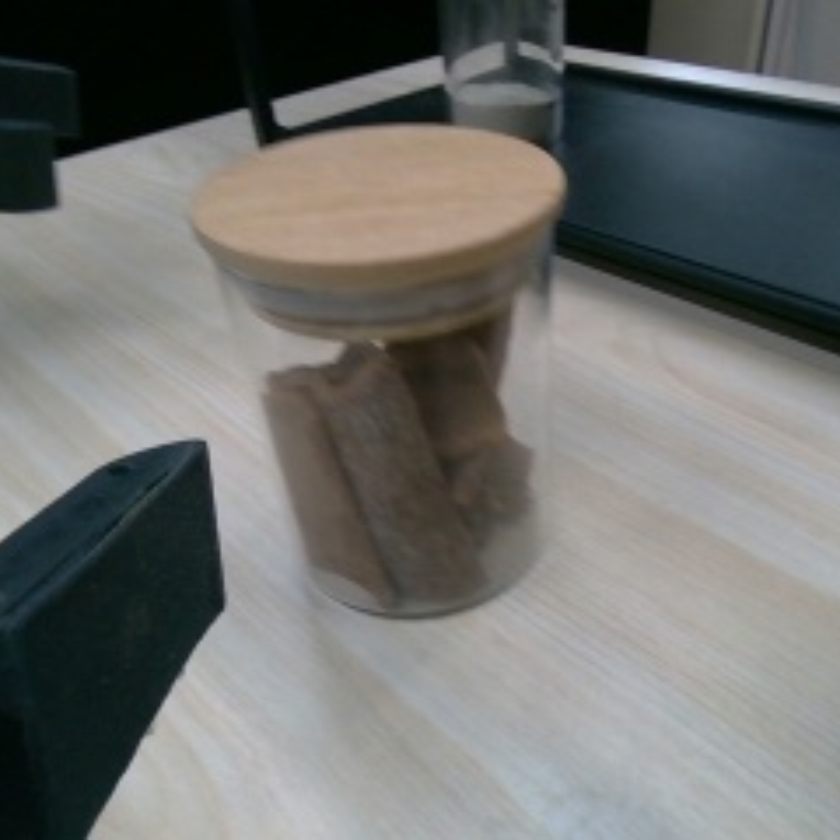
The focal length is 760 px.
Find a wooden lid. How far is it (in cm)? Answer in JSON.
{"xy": [390, 204], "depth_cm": 13.1}
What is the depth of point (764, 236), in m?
0.290
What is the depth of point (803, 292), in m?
0.255
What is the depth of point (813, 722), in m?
0.145
